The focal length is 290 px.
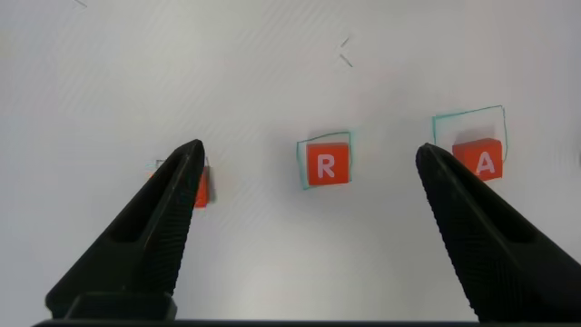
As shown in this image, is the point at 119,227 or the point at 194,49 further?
the point at 194,49

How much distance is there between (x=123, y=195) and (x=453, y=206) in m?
0.230

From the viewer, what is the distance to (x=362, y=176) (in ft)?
0.772

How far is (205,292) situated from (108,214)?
105 millimetres

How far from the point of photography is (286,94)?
21.7 centimetres

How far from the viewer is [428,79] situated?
0.218 metres

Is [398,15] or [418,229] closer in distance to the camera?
[398,15]

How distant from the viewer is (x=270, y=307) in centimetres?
26.3

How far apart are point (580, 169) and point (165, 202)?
1.048 ft

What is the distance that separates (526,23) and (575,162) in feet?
0.403

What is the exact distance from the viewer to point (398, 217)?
0.245m

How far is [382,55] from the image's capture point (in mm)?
212

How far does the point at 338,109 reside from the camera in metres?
0.221

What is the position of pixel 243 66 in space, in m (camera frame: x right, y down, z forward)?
(-0.030, -0.069, 0.211)

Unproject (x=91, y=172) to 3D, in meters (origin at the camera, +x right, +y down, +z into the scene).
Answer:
(-0.151, 0.007, 0.227)

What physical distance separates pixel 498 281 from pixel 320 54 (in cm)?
17.7

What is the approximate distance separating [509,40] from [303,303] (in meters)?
0.267

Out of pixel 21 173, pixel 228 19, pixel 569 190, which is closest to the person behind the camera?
pixel 228 19

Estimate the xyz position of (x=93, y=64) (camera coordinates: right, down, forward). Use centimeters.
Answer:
(-13.6, -7.0, 20.7)

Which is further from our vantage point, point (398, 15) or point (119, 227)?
point (398, 15)

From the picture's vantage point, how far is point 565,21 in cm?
21.1

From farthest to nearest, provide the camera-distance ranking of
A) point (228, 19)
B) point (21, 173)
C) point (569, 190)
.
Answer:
point (569, 190) → point (21, 173) → point (228, 19)

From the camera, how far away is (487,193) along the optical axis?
0.090 metres
